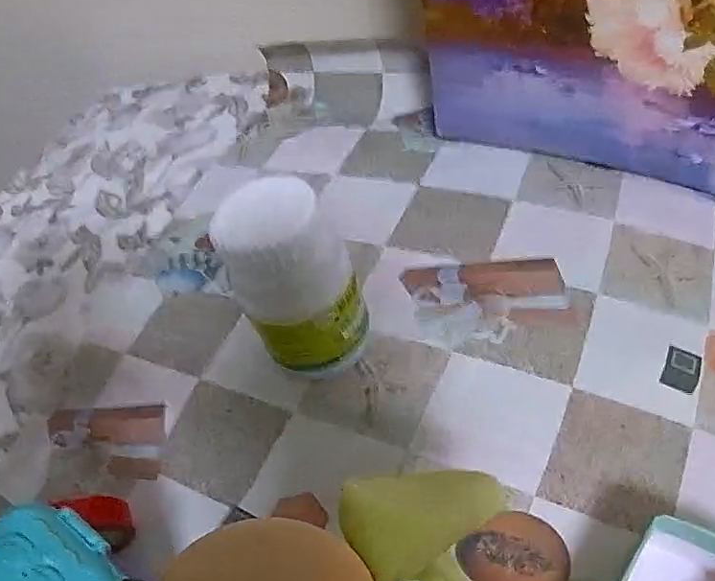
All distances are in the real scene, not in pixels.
Query: How far from the point at (540, 460) is the point at (581, 390)? A rough figure will do.
Result: 4 centimeters
Query: Determine the additional camera distance of the point at (421, 446) over the point at (438, 485). A rough figure will do.
Result: 14 centimeters
Query: Which is nearest the camera out of the point at (469, 9) and the point at (581, 390)?
Result: the point at (581, 390)
